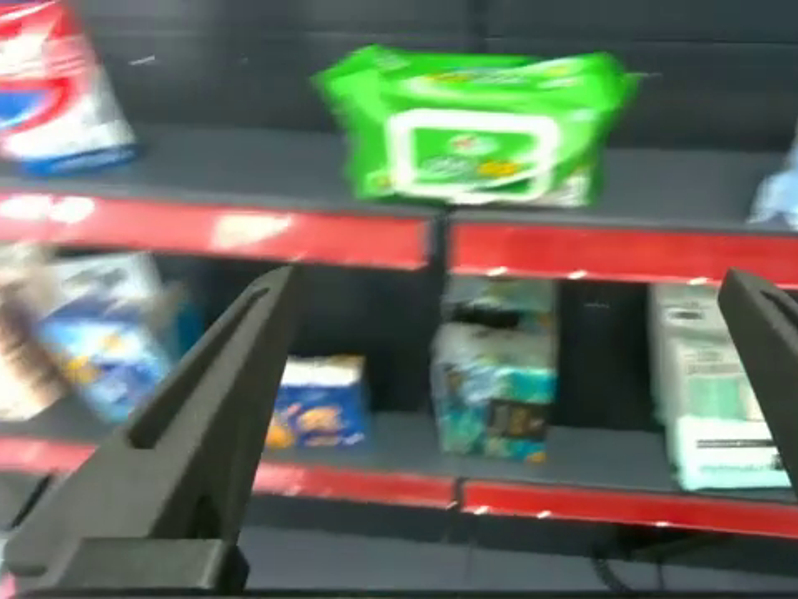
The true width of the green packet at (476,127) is 11.1 cm.
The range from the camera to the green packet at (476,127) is 38.9 cm.
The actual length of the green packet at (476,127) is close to 19.6 cm.
